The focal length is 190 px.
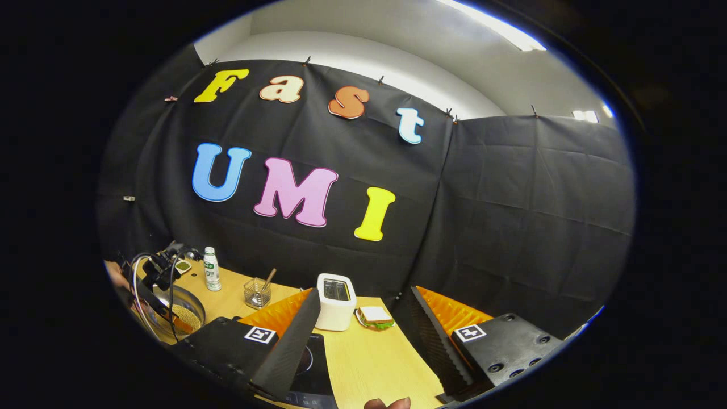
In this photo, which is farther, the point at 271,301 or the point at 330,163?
the point at 330,163

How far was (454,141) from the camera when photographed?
3.777 ft

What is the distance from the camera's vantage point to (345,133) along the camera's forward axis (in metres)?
0.94

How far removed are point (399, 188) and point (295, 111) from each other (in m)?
0.79

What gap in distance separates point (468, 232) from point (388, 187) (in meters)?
0.54

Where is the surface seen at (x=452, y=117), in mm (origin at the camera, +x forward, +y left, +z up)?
(1198, -711, 841)

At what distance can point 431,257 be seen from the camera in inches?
40.05

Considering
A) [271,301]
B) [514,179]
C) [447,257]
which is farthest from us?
[447,257]

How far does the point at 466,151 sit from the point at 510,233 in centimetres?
68.4

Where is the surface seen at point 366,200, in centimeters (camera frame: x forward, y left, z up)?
(98.9, -0.9, 5.0)

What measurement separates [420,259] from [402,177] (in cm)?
57.4

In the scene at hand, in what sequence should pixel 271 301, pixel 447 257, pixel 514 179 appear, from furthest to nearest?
pixel 447 257
pixel 514 179
pixel 271 301

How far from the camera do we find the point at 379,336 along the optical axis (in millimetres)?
485

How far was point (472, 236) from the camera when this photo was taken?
85.3cm

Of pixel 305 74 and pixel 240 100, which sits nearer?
pixel 240 100

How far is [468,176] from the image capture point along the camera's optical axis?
0.98 metres

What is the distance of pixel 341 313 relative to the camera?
474 millimetres

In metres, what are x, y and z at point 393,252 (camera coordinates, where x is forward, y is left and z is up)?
(1.054, -0.169, -0.294)

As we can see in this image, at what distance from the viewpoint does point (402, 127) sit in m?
1.04

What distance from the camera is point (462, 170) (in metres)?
1.04

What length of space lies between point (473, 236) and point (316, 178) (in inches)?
35.25

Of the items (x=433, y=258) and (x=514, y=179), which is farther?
(x=433, y=258)

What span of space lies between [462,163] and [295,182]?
1022 mm
